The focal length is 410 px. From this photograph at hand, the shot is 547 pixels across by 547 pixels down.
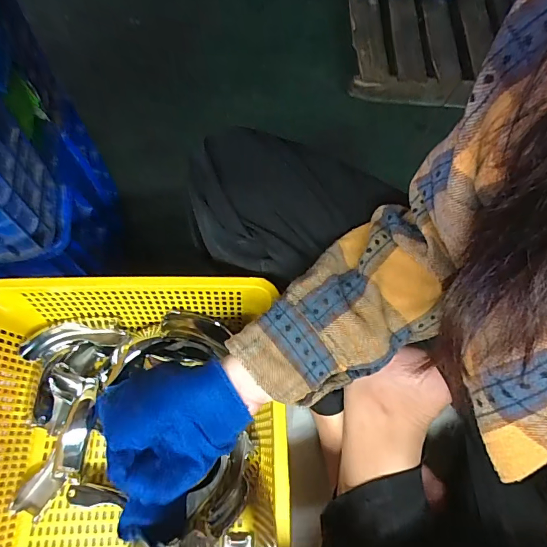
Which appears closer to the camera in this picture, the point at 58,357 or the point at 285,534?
the point at 285,534

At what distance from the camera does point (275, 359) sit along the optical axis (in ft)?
1.14

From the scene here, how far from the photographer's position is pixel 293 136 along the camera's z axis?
1.35 meters

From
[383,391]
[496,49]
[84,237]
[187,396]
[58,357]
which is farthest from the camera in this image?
[84,237]

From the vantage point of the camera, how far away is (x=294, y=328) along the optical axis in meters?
0.35

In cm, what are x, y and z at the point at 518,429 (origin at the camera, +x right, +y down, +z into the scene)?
(15.6, 9.9, 26.1)

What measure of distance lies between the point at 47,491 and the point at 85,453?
49 mm

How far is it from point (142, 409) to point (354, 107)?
1255mm

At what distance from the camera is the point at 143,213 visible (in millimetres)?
1364

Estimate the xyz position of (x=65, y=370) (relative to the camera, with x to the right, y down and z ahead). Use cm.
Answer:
(-24.0, 11.1, 46.7)

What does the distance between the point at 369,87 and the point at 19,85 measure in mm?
1019

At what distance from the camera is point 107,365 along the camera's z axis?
1.631 feet

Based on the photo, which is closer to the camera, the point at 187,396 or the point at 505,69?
the point at 505,69

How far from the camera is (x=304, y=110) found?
1.30 m

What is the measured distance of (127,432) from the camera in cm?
33.9

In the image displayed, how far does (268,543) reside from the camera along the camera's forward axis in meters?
0.41

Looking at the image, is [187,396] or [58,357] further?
[58,357]

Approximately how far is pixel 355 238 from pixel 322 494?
0.30m

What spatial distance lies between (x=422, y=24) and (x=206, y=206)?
1434 millimetres

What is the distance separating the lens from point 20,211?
615 millimetres

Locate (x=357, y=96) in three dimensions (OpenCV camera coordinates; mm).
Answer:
(274, -576, 1332)

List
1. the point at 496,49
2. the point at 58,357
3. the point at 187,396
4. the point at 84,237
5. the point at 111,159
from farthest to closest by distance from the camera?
1. the point at 111,159
2. the point at 84,237
3. the point at 58,357
4. the point at 187,396
5. the point at 496,49

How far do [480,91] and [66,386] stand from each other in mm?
491
